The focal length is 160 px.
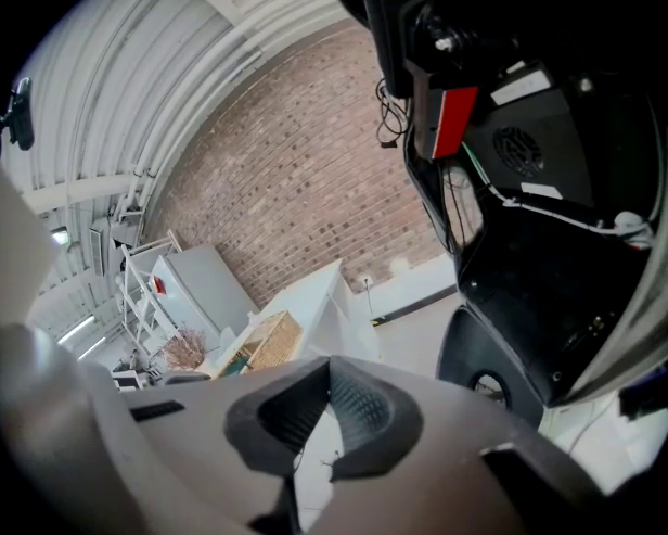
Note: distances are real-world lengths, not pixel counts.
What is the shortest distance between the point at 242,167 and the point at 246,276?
39.26 inches

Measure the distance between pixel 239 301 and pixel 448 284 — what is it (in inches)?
72.92

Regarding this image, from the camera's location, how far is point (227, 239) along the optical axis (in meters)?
1.400

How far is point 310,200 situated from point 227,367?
1.147 metres

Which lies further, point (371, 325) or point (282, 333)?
point (371, 325)

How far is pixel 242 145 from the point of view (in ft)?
3.552

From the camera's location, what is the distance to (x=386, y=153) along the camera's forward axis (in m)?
0.990

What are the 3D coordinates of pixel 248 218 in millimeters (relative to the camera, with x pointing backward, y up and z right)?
(-1300, 428, -735)

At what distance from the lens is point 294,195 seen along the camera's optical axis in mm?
1186

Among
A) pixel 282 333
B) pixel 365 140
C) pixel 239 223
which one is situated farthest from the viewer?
pixel 239 223

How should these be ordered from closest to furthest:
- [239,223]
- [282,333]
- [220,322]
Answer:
1. [282,333]
2. [220,322]
3. [239,223]

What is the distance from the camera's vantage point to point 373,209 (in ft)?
3.751

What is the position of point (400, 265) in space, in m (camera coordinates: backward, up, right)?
(-1.253, 0.019, 0.530)

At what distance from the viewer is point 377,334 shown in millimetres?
1338

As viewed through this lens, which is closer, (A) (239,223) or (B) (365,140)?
(B) (365,140)

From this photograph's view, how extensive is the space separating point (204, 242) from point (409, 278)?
202.2 cm

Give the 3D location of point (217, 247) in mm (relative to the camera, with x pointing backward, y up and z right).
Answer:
(-1453, 208, -1182)

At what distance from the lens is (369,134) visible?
957mm

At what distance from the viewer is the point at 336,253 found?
4.261 feet

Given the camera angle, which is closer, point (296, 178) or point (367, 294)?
point (296, 178)

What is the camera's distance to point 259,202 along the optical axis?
1.238 m

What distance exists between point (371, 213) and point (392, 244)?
0.931 ft

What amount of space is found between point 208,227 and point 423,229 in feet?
6.369
